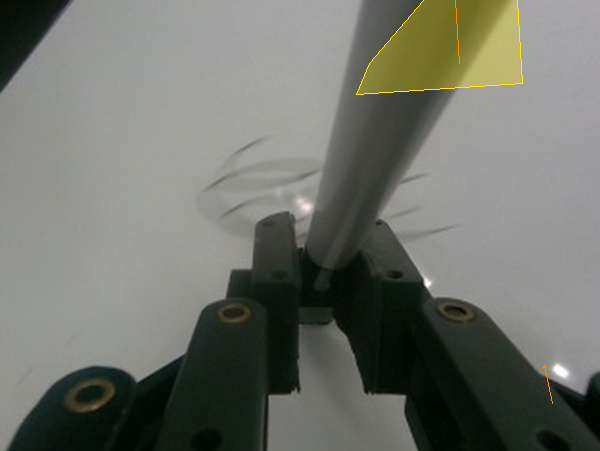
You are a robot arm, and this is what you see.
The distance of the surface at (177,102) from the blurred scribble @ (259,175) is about 5.4 cm.
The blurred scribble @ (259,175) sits 14.2 cm from the camera.
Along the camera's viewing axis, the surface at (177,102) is 16.6 cm out.
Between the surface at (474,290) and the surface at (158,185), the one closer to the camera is the surface at (474,290).
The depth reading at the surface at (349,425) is 10.9 cm.
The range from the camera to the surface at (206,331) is 6.6 cm.
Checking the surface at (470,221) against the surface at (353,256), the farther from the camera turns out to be the surface at (470,221).
